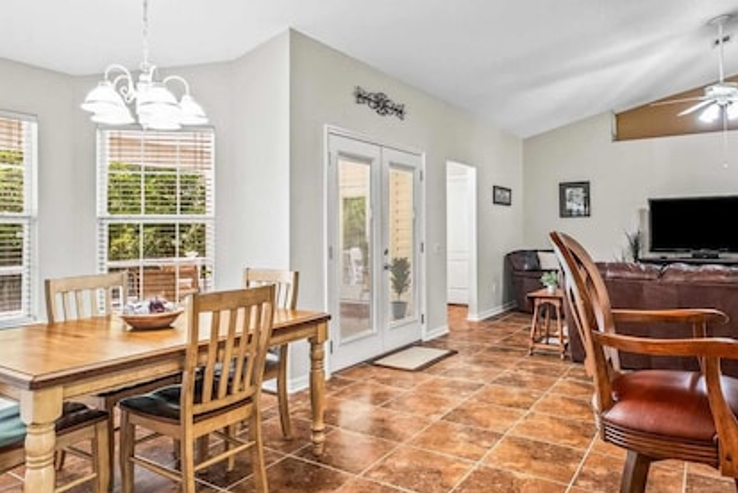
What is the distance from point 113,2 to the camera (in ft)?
10.6

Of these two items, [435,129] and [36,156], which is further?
[435,129]

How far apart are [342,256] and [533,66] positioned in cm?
285

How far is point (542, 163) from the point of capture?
27.8 ft

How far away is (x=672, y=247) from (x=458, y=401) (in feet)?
16.8

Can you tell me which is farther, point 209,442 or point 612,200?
point 612,200

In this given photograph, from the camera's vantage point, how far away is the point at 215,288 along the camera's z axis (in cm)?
444

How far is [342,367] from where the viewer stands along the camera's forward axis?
458cm

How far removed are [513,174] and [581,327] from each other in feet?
22.7

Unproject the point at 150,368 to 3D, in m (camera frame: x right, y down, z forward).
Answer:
(-0.85, 0.47, 2.12)

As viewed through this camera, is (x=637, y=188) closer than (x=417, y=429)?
No

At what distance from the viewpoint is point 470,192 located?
684 centimetres

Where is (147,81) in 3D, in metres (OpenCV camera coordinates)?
(-0.98, -0.73, 2.35)

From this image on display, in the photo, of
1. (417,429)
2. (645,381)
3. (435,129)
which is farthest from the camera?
(435,129)

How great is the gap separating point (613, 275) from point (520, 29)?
2211 millimetres

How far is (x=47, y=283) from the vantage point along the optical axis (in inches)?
111

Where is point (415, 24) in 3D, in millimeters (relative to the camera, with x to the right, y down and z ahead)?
(360, -1728, 4101)

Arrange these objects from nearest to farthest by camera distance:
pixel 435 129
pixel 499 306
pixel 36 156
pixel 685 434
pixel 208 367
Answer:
pixel 685 434, pixel 208 367, pixel 36 156, pixel 435 129, pixel 499 306

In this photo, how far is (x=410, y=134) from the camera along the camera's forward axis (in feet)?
17.6

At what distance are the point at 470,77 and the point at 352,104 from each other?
1.54 meters

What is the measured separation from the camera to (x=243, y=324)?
2.31 metres

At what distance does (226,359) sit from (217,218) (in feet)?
7.71

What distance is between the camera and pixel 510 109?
22.3 ft
